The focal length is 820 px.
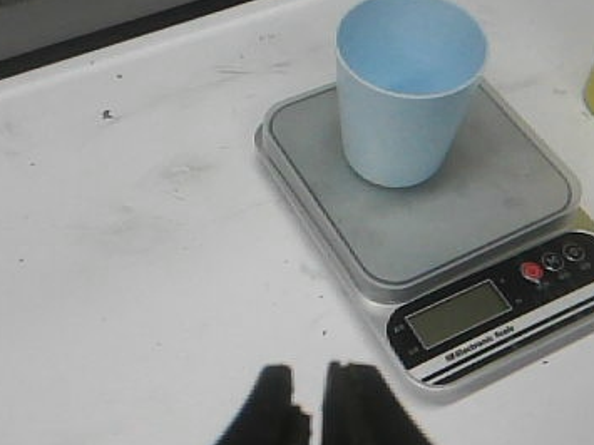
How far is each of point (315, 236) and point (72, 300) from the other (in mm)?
135

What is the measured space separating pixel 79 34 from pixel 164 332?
0.236m

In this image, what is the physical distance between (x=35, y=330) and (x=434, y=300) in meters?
0.209

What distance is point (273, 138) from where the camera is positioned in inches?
18.49

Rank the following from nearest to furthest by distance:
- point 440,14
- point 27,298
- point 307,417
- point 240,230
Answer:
point 307,417
point 440,14
point 27,298
point 240,230

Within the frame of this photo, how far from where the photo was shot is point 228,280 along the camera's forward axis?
455 millimetres

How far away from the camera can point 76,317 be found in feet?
1.444

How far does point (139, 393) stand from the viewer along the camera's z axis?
0.414 m

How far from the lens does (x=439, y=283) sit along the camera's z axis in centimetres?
42.7

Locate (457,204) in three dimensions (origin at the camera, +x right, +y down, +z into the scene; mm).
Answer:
(87, -10, 443)

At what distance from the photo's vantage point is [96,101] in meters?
0.536

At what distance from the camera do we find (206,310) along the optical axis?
443 mm

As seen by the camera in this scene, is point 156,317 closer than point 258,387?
No

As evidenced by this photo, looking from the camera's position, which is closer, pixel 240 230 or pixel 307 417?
pixel 307 417

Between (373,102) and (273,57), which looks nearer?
(373,102)

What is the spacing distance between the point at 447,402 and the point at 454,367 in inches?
0.89

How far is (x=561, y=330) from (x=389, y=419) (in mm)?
343

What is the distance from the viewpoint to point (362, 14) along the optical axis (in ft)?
1.349

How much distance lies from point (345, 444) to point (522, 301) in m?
0.346

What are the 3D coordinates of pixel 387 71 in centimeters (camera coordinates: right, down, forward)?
(4.9, -8.2, 44.4)

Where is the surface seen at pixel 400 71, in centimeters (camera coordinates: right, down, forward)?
(5.6, -8.2, 44.6)

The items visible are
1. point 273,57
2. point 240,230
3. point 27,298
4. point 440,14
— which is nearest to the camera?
point 440,14

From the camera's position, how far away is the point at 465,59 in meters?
0.410
